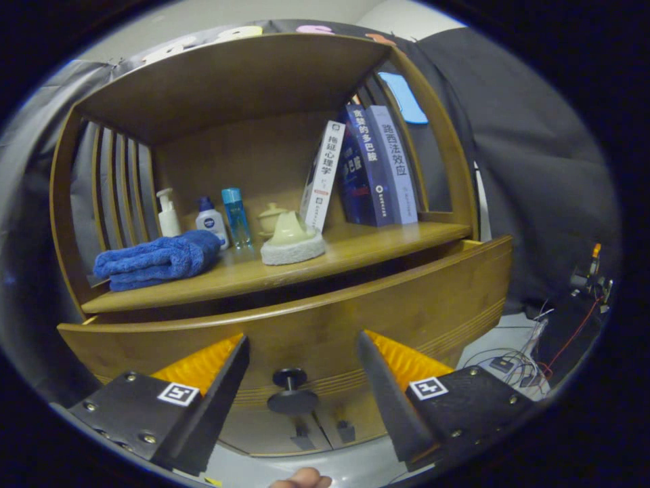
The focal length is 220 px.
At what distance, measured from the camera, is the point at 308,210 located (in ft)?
1.247

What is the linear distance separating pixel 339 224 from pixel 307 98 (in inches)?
14.86

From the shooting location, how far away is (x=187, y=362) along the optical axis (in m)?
0.086

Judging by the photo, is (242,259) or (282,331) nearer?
(282,331)

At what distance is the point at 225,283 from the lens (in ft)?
0.644

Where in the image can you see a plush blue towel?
(159,261)

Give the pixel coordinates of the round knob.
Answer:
[290, 393]

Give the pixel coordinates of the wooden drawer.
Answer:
(297,325)

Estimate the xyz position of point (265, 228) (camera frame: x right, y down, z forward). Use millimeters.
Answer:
(-120, -36, 441)

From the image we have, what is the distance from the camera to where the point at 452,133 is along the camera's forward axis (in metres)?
0.226

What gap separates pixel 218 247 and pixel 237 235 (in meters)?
0.105

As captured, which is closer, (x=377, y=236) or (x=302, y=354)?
(x=302, y=354)

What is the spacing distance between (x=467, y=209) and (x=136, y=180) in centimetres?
61.8

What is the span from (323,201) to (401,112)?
9.71 inches

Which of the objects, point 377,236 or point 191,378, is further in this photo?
point 377,236

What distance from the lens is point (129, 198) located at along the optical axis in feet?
1.011

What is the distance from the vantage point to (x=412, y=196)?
351mm

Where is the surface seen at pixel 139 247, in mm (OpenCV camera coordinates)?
(-241, 1, 215)

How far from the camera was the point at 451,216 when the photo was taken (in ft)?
0.936

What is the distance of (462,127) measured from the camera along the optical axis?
722 millimetres
